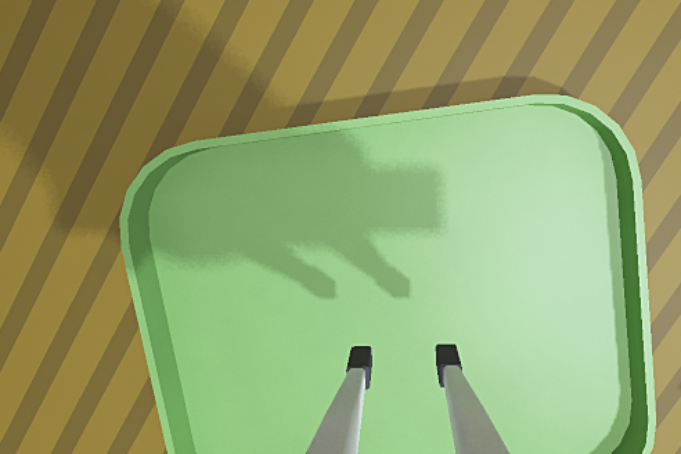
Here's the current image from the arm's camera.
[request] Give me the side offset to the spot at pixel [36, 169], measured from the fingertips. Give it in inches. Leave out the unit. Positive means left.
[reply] 5.7
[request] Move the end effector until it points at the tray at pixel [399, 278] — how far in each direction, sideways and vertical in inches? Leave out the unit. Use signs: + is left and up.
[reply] (0.1, 0.6)
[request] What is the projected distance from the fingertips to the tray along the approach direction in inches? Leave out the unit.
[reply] 1.3
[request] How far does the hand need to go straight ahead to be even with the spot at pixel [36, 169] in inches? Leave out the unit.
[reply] 1.6
